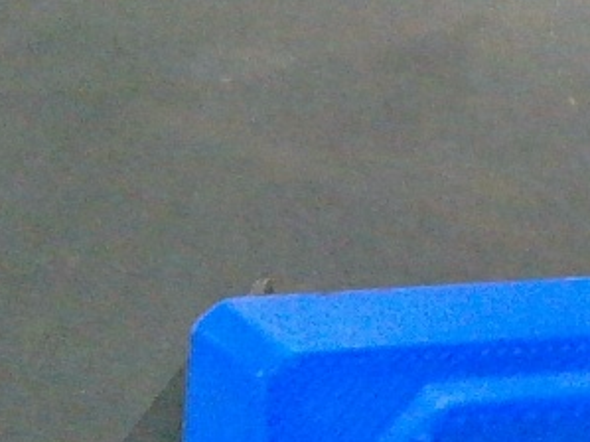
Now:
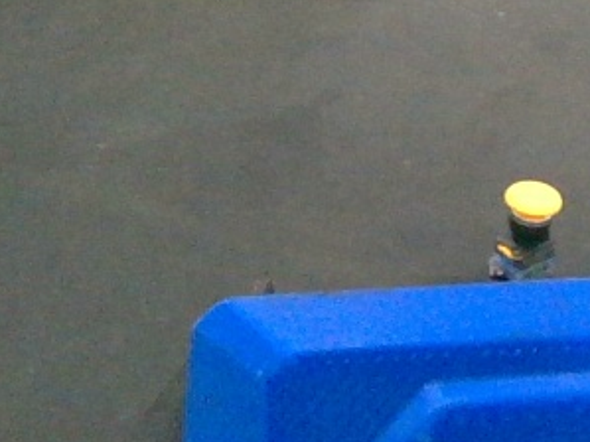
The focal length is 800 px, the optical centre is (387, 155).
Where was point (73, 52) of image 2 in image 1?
out of view
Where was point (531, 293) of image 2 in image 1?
on the gripper
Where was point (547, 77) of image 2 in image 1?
out of view
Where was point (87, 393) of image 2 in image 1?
hidden
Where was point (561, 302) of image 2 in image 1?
on the gripper
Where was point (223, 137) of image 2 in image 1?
[358, 69]
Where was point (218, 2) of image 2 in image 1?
out of view
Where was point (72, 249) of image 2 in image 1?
[200, 200]
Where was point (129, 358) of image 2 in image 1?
hidden
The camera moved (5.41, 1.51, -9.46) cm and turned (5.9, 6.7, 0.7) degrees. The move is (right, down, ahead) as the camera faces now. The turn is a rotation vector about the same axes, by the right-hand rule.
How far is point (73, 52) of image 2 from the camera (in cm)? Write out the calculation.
Match in image 1: out of view, so can't triangulate
Depth ~ 93.2 cm
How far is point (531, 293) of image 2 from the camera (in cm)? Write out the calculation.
Match in image 1: it moves with the camera, so can't triangulate
Depth ~ 7.0 cm
